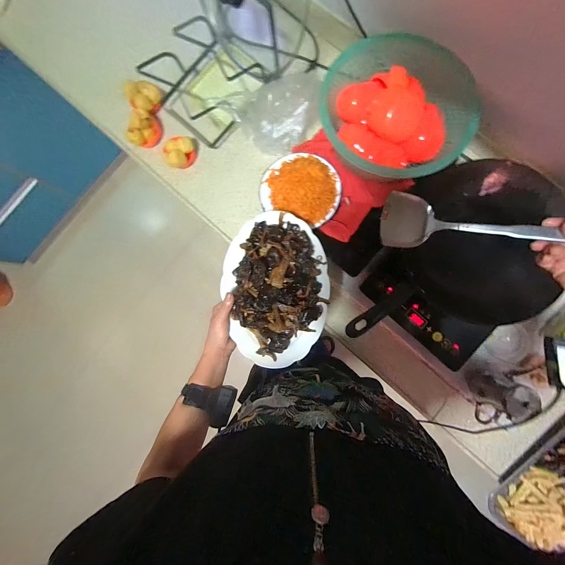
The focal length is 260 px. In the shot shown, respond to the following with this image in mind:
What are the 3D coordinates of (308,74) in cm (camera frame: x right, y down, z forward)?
(6.5, -52.9, 65.0)

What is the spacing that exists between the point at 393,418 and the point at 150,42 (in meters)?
1.251

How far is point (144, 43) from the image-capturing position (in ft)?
2.750

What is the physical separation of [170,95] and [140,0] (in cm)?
41.2

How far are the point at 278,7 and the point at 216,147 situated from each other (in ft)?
1.354

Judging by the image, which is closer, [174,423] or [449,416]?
[174,423]

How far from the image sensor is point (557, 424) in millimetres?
578

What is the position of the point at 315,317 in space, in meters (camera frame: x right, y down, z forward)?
(0.062, 0.066, 0.484)

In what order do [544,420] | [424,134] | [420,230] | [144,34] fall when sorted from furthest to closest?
[144,34] → [544,420] → [424,134] → [420,230]

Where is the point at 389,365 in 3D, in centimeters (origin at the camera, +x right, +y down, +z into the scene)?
(26.8, 20.7, 63.9)

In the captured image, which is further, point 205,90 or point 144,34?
point 144,34

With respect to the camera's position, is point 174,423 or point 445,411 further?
point 445,411

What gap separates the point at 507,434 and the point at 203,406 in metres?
0.707

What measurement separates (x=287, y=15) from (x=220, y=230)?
23.94 inches

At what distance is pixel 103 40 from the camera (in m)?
0.799

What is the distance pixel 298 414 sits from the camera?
33.8cm

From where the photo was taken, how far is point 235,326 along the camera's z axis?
0.500 m

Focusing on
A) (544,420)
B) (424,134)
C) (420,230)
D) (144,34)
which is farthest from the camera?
(144,34)

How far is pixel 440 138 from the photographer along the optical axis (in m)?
0.494

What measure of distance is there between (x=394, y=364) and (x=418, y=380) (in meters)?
0.066

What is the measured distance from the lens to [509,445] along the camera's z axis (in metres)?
0.605

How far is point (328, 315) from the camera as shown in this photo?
64.9 cm

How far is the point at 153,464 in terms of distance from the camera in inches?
15.96
